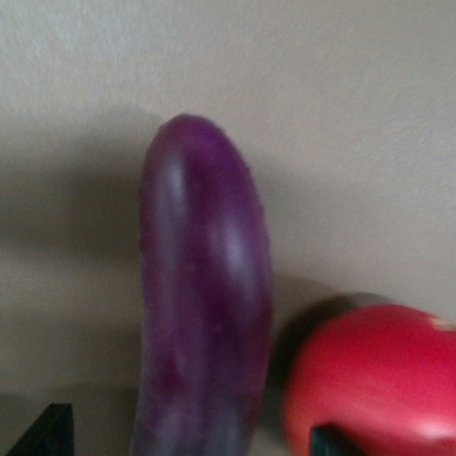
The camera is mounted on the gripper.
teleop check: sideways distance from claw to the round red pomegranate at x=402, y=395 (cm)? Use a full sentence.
The lateral offset of the round red pomegranate at x=402, y=395 from the gripper fingertips is 6.1 cm right.
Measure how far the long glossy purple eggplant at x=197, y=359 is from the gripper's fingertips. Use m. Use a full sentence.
Measured from the fingertips, the long glossy purple eggplant at x=197, y=359 is 0.049 m away.
